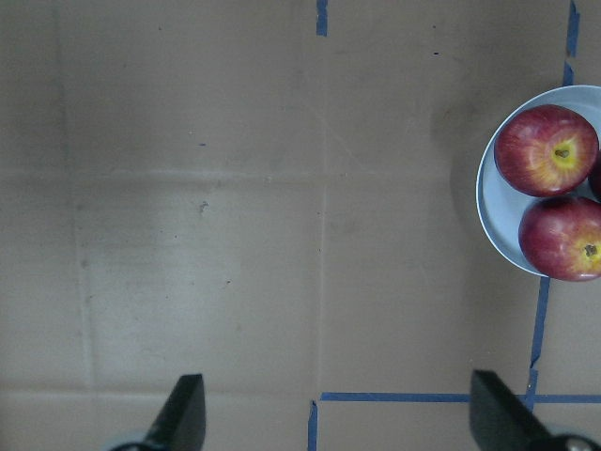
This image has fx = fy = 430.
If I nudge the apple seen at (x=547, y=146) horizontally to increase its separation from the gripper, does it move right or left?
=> Right
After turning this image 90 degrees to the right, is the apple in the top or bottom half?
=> Bottom
